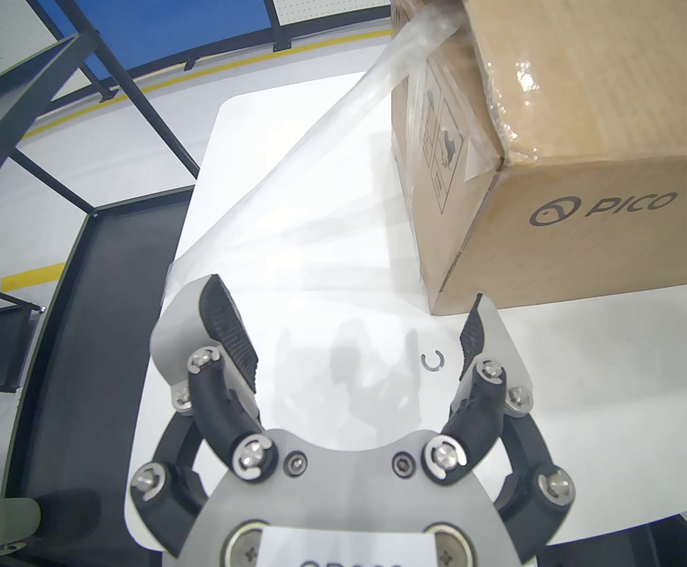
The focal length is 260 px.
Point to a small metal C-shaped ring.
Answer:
[431,361]

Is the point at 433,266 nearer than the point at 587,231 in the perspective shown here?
No

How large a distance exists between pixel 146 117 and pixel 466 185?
2.094ft

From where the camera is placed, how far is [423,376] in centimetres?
21.0

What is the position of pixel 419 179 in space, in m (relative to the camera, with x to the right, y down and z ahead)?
(0.054, -0.081, 0.197)

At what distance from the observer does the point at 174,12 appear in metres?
1.576

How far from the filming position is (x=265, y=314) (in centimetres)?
25.5

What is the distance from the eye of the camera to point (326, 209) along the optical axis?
0.301 metres

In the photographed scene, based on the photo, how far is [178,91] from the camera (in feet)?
5.741

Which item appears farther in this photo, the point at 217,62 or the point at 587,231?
the point at 217,62

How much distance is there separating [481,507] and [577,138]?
4.48 inches

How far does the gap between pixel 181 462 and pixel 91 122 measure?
2781 mm

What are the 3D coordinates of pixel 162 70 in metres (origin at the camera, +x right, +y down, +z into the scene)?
(-1.502, -1.708, 1.902)

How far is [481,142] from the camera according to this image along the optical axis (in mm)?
93

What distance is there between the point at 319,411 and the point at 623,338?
261 mm

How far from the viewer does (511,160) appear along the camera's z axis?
82 millimetres

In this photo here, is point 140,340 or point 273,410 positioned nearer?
point 273,410

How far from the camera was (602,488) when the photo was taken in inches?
6.25
